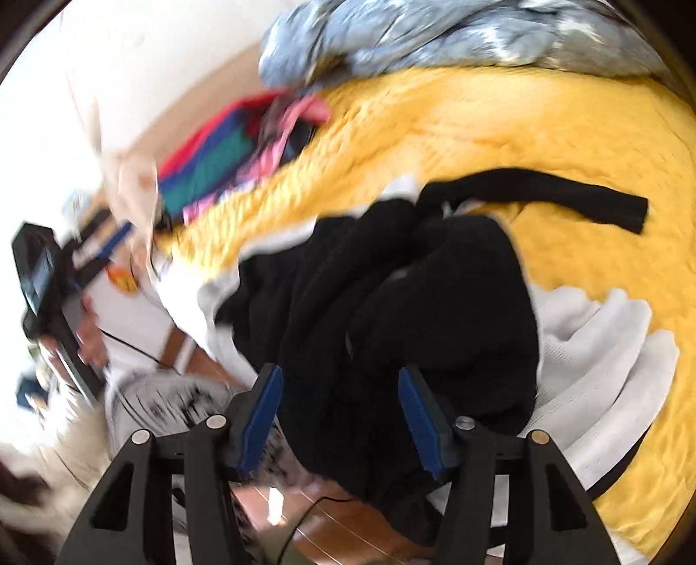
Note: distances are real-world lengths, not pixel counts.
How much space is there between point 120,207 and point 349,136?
2.266ft

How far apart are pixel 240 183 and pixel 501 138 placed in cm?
47.0

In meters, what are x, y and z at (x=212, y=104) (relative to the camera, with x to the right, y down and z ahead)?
(-0.621, -0.854, 0.941)

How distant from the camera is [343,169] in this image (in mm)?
342

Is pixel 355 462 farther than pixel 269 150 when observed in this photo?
No

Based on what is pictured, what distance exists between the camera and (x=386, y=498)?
103mm

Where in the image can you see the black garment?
(413, 305)

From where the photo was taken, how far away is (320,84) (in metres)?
0.649

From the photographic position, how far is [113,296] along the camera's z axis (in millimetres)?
776

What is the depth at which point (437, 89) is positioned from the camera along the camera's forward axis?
0.369 meters

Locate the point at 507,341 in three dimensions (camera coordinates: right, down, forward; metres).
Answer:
(0.072, 0.025, 0.103)

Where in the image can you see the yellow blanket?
(545, 129)

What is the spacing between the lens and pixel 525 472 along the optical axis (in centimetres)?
5.0

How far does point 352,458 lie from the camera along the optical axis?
0.119 m

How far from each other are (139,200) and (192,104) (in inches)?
25.65

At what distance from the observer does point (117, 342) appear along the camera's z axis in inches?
31.54

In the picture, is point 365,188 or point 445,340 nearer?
point 445,340

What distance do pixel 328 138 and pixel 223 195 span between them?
0.910 feet

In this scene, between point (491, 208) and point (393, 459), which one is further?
point (491, 208)
